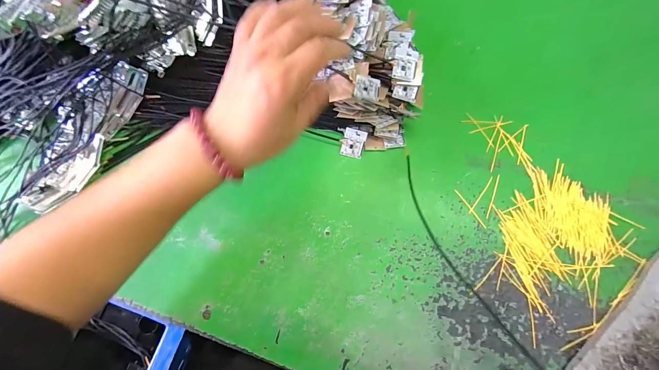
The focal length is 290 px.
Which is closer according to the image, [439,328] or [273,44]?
[273,44]

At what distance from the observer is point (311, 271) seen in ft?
1.041

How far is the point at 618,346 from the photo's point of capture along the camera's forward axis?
0.284 metres

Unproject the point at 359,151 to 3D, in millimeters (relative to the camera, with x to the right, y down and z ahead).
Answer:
(36, -40, 344)

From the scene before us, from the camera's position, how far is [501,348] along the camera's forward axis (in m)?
0.296

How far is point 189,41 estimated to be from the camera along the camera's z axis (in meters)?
0.333

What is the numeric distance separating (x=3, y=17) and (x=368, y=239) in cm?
39.2

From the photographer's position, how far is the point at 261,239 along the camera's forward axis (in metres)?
0.324

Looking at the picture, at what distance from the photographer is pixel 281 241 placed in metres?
0.323

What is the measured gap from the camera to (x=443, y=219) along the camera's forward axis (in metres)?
0.326

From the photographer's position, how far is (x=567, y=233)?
319mm

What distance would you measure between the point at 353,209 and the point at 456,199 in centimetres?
11.7

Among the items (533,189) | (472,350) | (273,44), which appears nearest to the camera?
(273,44)

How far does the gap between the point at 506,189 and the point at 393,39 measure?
213 millimetres

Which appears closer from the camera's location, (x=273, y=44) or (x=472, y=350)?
(x=273, y=44)

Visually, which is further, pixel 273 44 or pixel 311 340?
pixel 311 340

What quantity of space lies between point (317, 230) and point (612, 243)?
31.9 cm

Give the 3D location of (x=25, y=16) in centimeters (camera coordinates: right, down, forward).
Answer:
(-26.5, -14.8, 25.5)

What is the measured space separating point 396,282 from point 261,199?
0.173 metres

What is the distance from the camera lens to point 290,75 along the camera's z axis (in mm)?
199

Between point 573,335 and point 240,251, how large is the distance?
35.8 cm

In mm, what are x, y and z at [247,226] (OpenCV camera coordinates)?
(-92, 46, 326)

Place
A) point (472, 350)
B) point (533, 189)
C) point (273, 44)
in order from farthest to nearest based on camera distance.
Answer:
point (533, 189) > point (472, 350) > point (273, 44)
